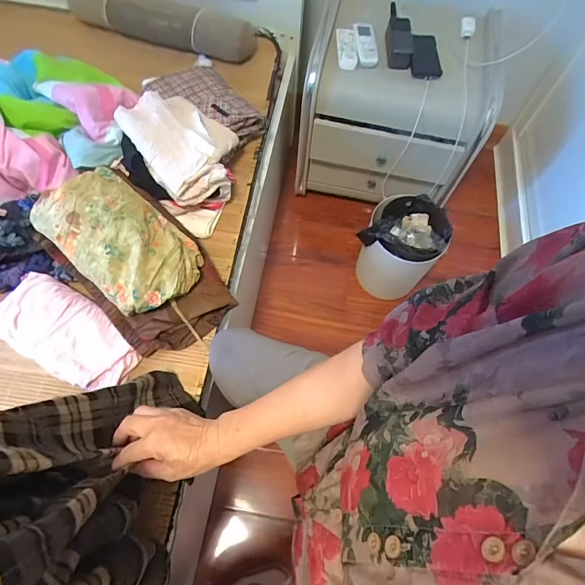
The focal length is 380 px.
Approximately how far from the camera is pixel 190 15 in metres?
0.943

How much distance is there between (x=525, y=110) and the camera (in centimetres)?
141.8

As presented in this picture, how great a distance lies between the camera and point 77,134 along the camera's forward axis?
2.375 ft

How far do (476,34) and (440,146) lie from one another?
320 mm

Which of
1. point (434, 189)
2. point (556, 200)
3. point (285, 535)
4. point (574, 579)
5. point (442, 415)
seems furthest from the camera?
point (556, 200)

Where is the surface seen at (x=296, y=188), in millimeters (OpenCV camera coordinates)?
(13, -361, 1330)

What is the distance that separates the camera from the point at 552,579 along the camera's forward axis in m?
0.175

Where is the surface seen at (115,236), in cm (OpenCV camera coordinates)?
(-28.9, -9.2, 62.8)

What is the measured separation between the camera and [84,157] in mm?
702

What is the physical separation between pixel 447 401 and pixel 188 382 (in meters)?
0.494

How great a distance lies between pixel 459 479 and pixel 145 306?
0.531 metres

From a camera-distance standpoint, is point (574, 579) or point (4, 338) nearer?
point (574, 579)

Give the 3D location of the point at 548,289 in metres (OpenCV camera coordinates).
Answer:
(0.148, -0.002, 0.222)

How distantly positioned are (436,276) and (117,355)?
98.1 centimetres

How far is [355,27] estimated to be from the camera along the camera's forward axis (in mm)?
987

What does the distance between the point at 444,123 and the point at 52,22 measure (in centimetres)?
116.1

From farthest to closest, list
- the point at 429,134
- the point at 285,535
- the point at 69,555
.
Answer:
1. the point at 429,134
2. the point at 285,535
3. the point at 69,555

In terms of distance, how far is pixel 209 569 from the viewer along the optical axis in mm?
852

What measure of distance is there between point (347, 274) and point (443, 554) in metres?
1.039

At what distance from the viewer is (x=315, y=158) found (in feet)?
3.722

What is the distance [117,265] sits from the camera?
62.7 centimetres

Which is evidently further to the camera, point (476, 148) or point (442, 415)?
point (476, 148)
